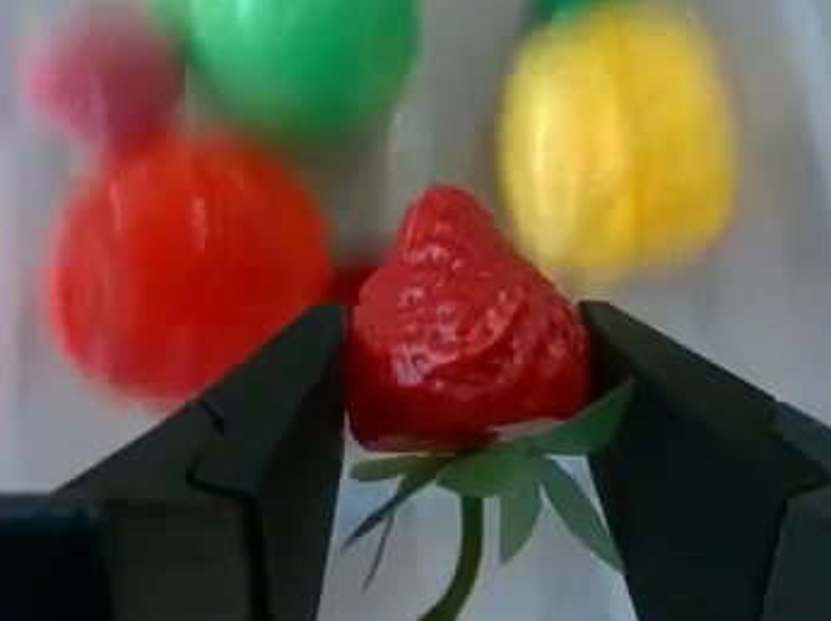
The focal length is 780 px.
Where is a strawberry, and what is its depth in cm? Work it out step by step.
Pixel: (470, 340)
Edges: (352, 320), (579, 320)
Size in pixels = 579 - 352 = 227 px
True size ≈ 2.7 cm
Distance = focal length × true size / size in pixels = 780 × 2.7 / 227 = 9.3 cm
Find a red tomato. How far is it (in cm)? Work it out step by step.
Pixel: (191, 244)
Edges: (65, 348), (289, 172)
Size in pixels = √((289 - 65)² + (348 - 172)²) = 285 px
True size ≈ 5.3 cm
Distance = focal length × true size / size in pixels = 780 × 5.3 / 285 = 14.5 cm
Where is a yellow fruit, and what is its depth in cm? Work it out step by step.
Pixel: (620, 167)
Edges: (581, 15), (643, 262)
Size in pixels = √((643 - 581)² + (262 - 15)²) = 255 px
True size ≈ 5.2 cm
Distance = focal length × true size / size in pixels = 780 × 5.2 / 255 = 15.9 cm
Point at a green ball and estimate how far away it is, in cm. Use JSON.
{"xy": [297, 8], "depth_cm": 14.8}
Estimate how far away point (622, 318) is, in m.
0.101
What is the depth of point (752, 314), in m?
0.195
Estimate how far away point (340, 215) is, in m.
0.190
